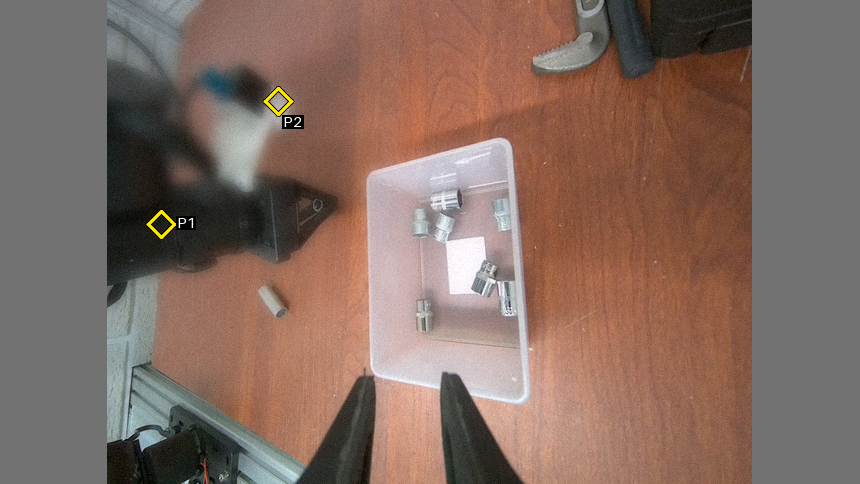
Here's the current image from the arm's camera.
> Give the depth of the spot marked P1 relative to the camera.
6.8 inches
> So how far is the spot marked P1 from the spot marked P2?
5.1 inches
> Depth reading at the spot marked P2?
9.1 inches
